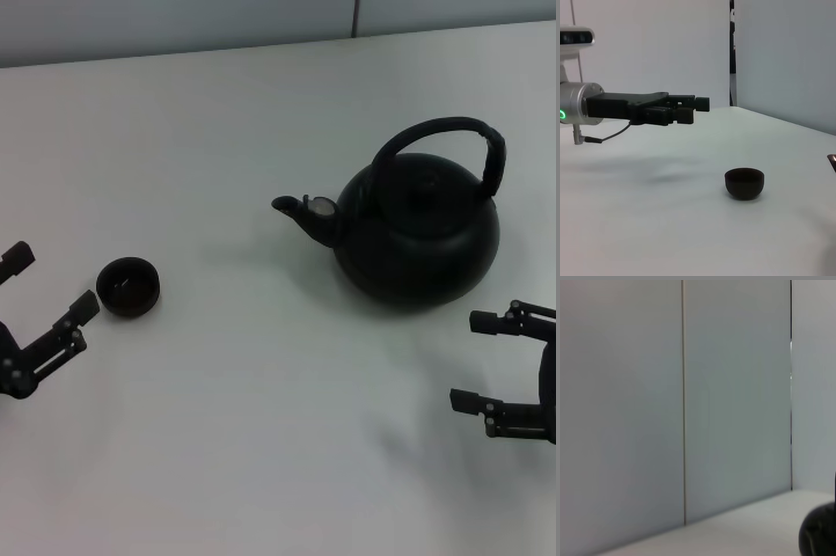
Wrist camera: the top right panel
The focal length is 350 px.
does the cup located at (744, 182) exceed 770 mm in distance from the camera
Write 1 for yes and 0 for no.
0
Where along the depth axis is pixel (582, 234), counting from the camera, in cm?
38.2 cm.
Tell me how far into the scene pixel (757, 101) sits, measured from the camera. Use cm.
Maybe 94.3 cm.
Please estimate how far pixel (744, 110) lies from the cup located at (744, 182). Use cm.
It's about 56.8 cm.
